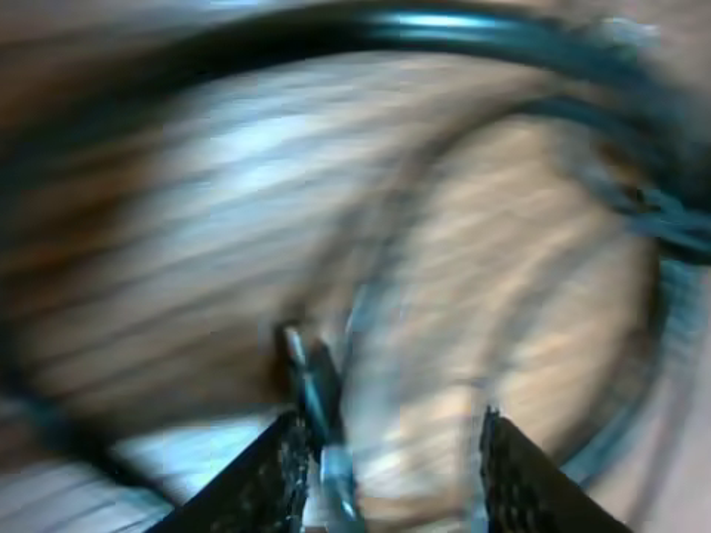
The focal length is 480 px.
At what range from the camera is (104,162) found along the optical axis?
7.6 cm

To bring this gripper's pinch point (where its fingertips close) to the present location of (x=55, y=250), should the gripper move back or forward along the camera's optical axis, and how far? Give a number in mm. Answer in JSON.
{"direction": "back", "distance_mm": 17}

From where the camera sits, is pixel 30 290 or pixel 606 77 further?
pixel 606 77

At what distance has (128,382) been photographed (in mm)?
89

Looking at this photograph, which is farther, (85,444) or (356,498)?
(356,498)

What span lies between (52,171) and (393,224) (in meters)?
0.06

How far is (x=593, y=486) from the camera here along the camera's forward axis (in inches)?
6.90

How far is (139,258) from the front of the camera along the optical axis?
3.25 inches

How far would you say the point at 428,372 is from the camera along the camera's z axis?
0.12 meters

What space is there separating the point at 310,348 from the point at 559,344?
0.256 ft

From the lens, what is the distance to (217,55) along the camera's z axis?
77 mm

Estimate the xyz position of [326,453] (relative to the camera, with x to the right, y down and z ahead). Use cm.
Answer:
(-0.6, 4.4, 11.3)

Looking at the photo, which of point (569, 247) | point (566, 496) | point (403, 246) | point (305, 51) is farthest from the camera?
point (569, 247)

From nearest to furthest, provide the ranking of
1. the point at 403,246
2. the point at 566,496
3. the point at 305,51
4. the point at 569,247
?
the point at 566,496, the point at 305,51, the point at 403,246, the point at 569,247

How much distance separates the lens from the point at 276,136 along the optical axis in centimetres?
8.5

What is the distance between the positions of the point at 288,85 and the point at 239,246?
2.9cm

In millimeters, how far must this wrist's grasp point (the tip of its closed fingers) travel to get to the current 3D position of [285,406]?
25

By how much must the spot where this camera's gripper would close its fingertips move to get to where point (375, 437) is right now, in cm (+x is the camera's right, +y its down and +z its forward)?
(-0.3, 0.8, 2.3)

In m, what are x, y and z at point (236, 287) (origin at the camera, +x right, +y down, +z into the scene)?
(-0.022, 0.004, 0.091)

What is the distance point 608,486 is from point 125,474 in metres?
0.17

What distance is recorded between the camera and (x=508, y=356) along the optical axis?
0.425ft

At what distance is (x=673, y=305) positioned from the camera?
0.520ft

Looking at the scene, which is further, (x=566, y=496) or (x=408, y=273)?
(x=408, y=273)

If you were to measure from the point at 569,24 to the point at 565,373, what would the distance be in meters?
0.10

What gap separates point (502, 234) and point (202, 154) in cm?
7.0

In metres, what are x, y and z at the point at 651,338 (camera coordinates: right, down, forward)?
(0.104, 0.025, 0.159)

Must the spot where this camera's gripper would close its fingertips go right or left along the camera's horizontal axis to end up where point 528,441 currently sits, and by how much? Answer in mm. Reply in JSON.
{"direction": "right", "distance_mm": 20}
